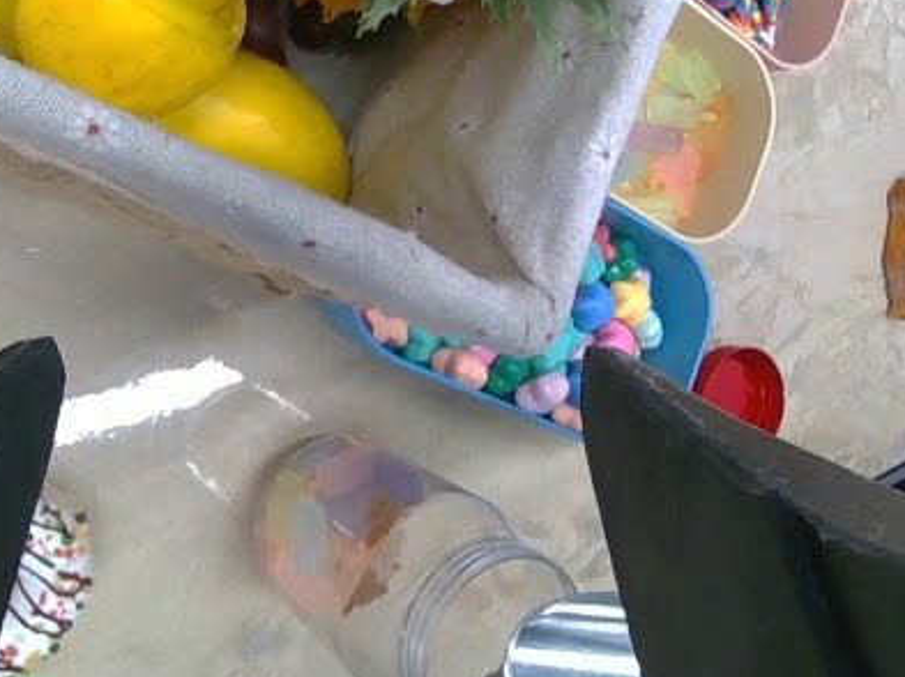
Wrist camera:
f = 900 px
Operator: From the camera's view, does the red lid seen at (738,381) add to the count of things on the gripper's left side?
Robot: no
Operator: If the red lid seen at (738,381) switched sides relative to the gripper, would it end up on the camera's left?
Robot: yes
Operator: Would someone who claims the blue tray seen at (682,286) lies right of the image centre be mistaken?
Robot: no
